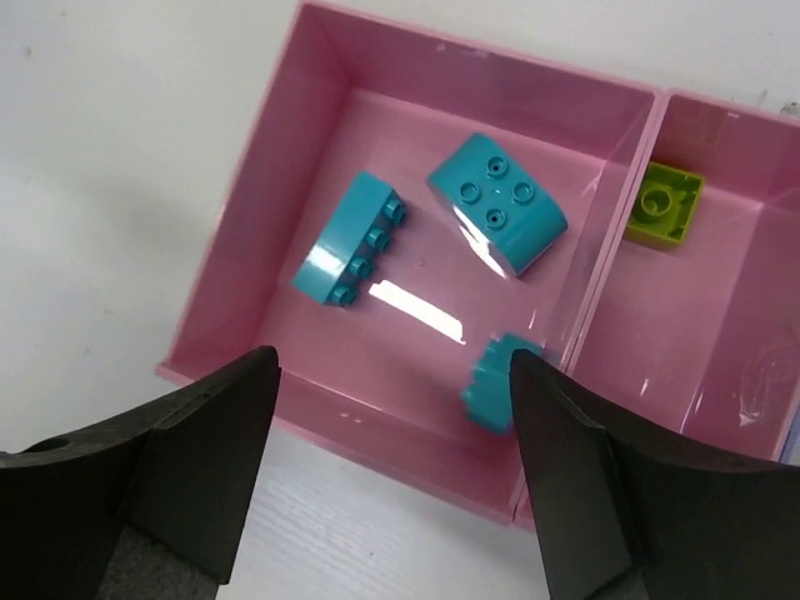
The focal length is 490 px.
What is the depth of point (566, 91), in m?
0.199
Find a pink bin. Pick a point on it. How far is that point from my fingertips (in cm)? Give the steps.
Where the fingertips would meet: at (391, 359), depth ≈ 14.9 cm
Pink bin: at (370, 94), depth ≈ 26.4 cm
Forward = object depth - fingertip depth = 26.4 - 14.9 = 11.5 cm
Right of the fingertips ≈ -1.6 cm
Down from the fingertips ≈ -12.8 cm
Straight-line distance = √(forward² + right² + down²) = √(11.5² + (-1.6)² + (-12.8)²) = 17.3 cm
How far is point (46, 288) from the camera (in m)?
0.288
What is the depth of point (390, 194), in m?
0.229
